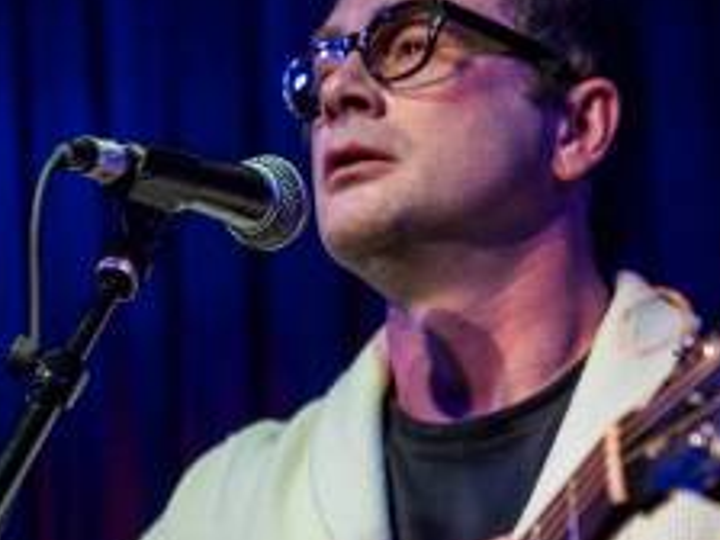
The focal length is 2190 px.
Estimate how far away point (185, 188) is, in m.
2.262
